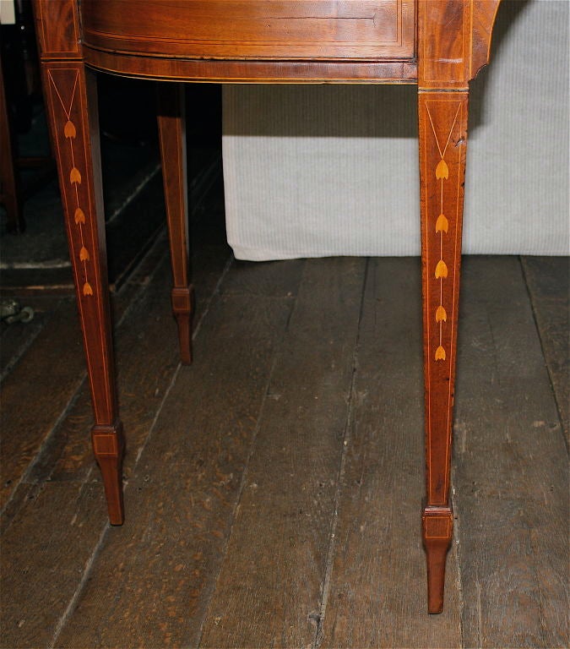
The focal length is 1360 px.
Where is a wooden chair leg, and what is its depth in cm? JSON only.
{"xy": [439, 307], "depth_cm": 148.8}
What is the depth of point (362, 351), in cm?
216.1
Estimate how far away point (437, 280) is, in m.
1.48
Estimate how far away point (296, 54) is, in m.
1.43
